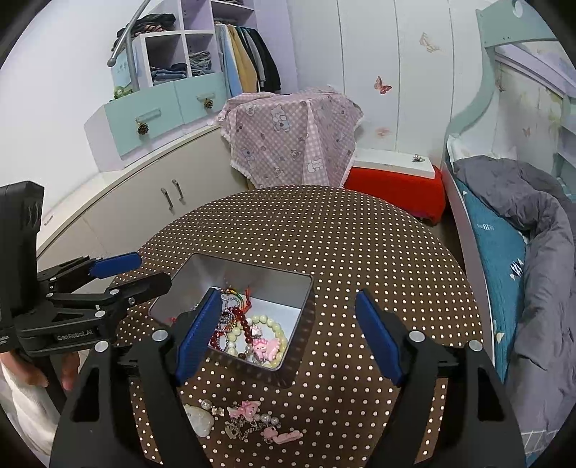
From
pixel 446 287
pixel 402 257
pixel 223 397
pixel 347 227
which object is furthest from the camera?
pixel 347 227

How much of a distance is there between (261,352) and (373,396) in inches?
4.69

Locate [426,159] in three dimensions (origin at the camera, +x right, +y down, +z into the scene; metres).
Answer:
(0.979, -0.530, 1.274)

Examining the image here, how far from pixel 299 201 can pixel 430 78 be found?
4.708ft

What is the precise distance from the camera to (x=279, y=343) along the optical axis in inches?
8.11

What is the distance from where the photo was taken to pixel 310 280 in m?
0.200

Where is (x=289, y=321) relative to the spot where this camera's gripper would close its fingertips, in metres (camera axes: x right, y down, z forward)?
(0.002, 0.058, 0.102)

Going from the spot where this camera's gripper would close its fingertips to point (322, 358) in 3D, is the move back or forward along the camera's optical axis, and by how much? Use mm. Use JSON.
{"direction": "forward", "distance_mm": 66}

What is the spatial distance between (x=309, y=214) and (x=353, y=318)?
0.679 ft

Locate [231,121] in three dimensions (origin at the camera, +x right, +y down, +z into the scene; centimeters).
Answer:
(-27.9, -57.3, 99.4)

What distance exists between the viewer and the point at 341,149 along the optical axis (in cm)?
122.7

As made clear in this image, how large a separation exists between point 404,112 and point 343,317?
1543mm

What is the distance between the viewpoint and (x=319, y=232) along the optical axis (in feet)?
1.125

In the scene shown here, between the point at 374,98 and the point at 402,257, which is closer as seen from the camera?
the point at 402,257

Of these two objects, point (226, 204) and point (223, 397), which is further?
point (226, 204)

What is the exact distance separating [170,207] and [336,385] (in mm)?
894

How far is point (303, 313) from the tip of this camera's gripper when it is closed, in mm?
52

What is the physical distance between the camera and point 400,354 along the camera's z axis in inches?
2.50

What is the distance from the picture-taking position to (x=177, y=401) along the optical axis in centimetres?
4.3

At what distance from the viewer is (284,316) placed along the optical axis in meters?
0.237

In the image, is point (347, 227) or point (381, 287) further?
point (347, 227)

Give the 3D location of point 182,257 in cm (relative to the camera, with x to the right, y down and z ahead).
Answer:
(-17.3, 3.7, 33.8)

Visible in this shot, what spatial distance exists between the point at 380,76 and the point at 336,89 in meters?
0.335

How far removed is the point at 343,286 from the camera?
0.260 metres

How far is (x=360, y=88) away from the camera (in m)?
1.232

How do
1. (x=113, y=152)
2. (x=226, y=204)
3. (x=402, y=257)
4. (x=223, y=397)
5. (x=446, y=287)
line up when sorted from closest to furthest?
(x=223, y=397) < (x=446, y=287) < (x=402, y=257) < (x=226, y=204) < (x=113, y=152)

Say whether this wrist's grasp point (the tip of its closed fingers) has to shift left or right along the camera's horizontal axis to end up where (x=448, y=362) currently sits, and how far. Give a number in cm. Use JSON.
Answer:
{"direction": "right", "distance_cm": 5.8}
